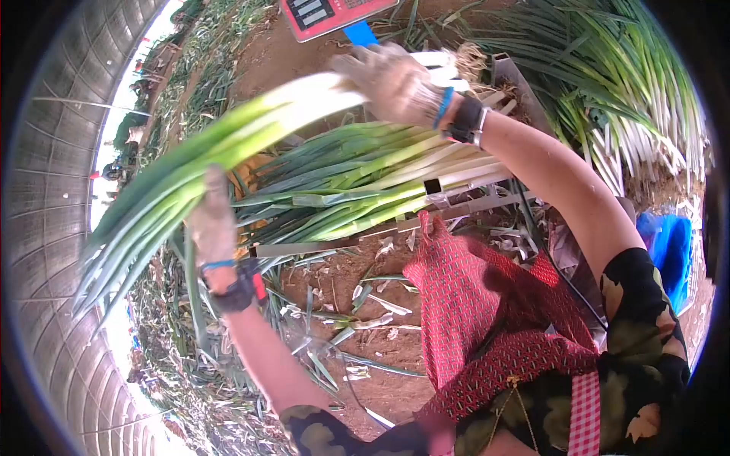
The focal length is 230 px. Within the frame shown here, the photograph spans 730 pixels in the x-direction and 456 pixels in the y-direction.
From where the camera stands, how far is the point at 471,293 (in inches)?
15.03

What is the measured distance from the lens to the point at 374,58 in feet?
0.724

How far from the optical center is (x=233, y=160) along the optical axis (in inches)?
9.05

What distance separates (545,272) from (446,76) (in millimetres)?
562

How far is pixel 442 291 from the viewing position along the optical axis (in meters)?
0.390

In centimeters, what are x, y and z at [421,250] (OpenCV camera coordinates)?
(10.6, 4.5, 42.7)

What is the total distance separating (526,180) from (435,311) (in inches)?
11.24

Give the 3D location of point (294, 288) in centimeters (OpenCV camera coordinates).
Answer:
(-35.7, 31.5, 112.6)

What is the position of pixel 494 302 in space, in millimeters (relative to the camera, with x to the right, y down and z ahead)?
(255, 147, 389)

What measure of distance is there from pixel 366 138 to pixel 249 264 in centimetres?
45.9

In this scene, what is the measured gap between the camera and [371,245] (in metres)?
0.951

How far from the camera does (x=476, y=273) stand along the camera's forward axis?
1.335ft

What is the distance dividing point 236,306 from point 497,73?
706 mm

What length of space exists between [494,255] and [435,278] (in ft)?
1.064

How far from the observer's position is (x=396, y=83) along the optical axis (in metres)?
0.226

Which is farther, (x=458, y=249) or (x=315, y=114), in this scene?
(x=458, y=249)

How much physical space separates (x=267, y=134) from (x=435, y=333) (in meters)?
0.438

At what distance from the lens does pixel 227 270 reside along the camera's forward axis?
24.3 centimetres

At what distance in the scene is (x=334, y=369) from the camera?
3.309 feet
